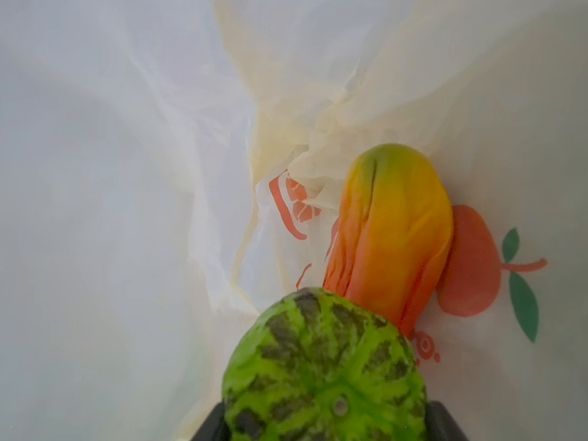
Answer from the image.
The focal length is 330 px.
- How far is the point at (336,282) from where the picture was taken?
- Close to 12.9 cm.
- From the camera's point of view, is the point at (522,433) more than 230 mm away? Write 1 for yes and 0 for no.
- 0
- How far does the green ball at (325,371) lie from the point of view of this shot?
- The green ball at (325,371) sits about 8.0 cm away.
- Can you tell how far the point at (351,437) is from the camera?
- Around 7.1 cm.
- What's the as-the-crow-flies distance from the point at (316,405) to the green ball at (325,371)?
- I'd say 0.7 cm.
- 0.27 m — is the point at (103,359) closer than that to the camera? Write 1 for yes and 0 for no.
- 0
